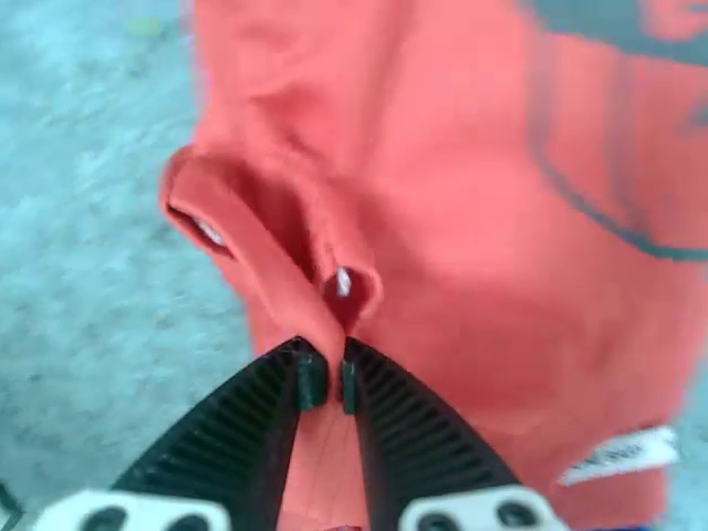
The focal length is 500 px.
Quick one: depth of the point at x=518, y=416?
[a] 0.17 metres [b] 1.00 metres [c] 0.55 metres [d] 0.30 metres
[a] 0.17 metres

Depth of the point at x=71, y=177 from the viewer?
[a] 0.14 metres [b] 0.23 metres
[a] 0.14 metres

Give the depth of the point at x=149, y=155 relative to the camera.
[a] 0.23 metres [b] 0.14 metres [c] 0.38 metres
[b] 0.14 metres

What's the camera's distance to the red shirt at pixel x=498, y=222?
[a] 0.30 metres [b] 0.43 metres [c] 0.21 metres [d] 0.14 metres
[d] 0.14 metres

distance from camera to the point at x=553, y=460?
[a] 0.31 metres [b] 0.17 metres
[b] 0.17 metres

